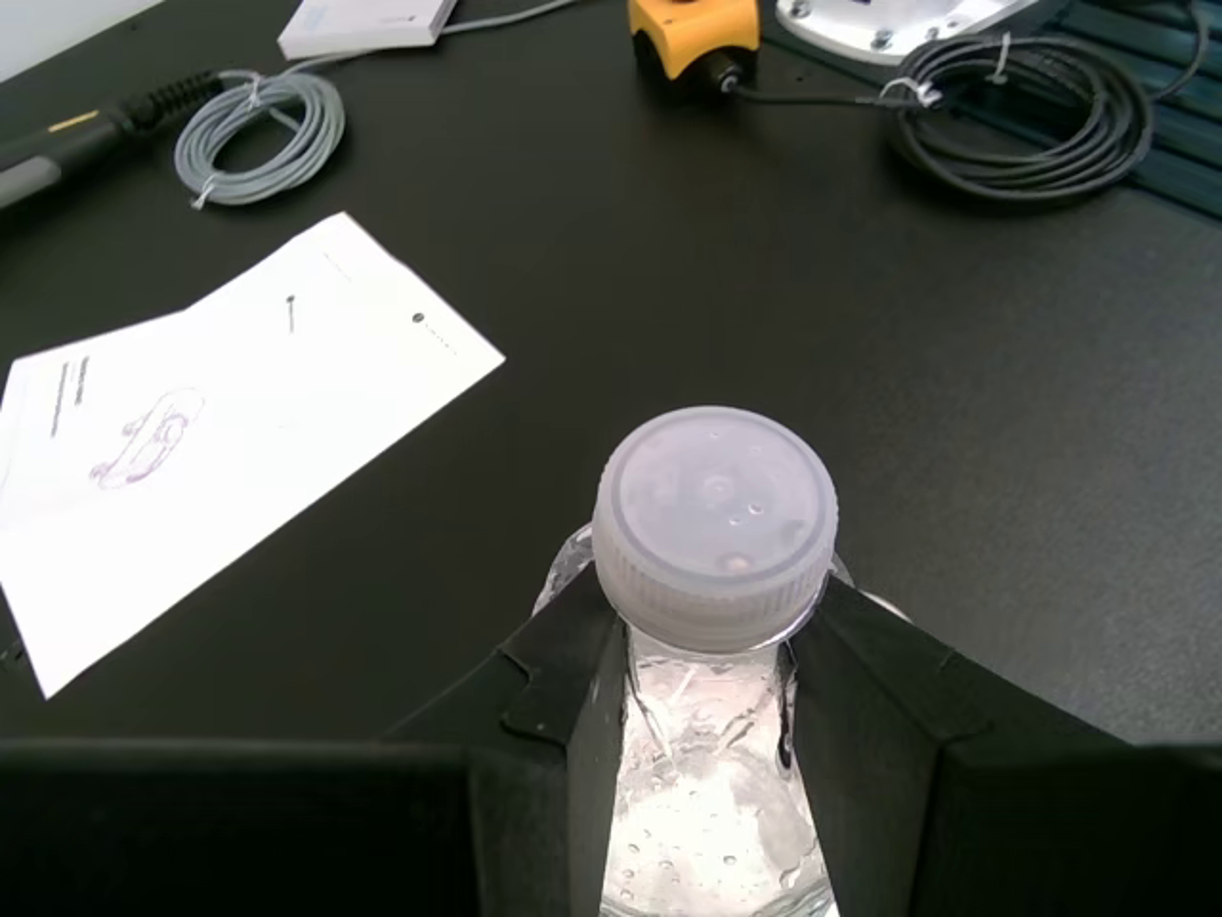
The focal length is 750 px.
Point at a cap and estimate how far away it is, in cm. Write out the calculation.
Location: (716, 501)
Opposite edges: (691, 652), (736, 409)
Size in pixels = sqrt((736 - 691)**2 + (652 - 409)**2) = 247 px
Actual size ~ 3.0 cm
Distance = focal length * actual size / size in pixels = 750 * 3.0 / 247 = 9.1 cm
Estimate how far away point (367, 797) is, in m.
0.034
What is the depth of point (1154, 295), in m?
0.412
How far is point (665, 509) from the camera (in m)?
0.085
